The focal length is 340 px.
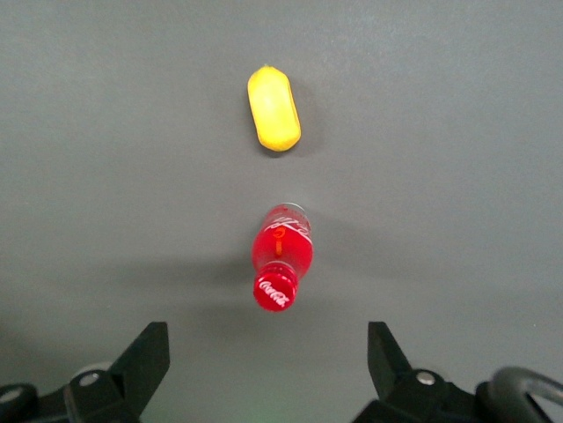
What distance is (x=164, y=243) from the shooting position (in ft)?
1.294

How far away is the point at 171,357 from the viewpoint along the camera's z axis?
0.422m

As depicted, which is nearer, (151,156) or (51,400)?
(51,400)

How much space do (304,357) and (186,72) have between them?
357 mm

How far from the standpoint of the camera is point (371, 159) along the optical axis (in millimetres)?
372

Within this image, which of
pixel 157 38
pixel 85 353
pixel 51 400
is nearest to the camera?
pixel 51 400

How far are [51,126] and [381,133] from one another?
36.3 centimetres

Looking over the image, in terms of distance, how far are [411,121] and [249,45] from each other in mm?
190

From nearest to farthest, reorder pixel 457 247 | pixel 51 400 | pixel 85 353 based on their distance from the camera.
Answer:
1. pixel 51 400
2. pixel 457 247
3. pixel 85 353

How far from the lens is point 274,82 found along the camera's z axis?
317mm

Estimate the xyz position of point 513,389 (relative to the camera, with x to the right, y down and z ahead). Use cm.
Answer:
(6.0, 4.7, 8.9)

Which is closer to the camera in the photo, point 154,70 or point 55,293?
point 154,70

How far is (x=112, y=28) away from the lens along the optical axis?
0.351m

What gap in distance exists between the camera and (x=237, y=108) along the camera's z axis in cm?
36.5

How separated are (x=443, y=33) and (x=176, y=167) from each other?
31.7 cm

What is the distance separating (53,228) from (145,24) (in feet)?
0.831

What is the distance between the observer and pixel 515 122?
36.3 centimetres

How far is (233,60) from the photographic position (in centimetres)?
35.6

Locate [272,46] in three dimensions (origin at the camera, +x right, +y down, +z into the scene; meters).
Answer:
(-0.014, -0.173, 0.352)

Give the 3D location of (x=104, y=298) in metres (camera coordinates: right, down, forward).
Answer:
(-0.220, 0.105, 0.409)

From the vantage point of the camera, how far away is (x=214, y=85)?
0.361 meters

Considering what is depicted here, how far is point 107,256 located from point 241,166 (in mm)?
193

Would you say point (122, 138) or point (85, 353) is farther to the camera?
point (85, 353)
